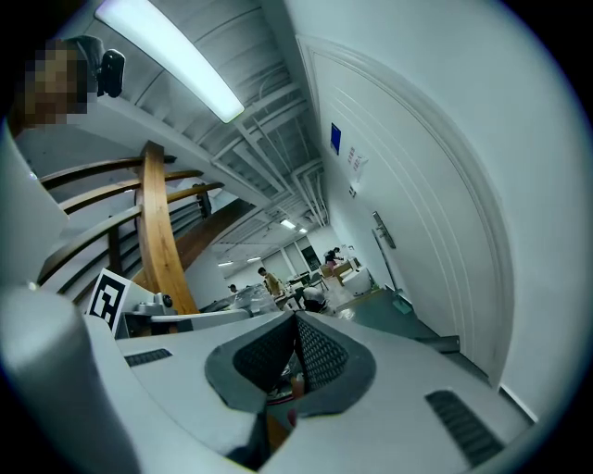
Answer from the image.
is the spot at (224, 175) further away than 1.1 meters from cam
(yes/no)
yes
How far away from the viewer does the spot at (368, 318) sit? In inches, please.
roughly 63.6 inches
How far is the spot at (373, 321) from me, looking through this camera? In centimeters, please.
roughly 146.6 centimeters
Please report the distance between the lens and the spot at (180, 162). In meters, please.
roughly 1.025 meters
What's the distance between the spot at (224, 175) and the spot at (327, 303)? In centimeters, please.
roughly 355.9 centimeters
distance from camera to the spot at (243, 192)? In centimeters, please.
roughly 198.9 centimeters
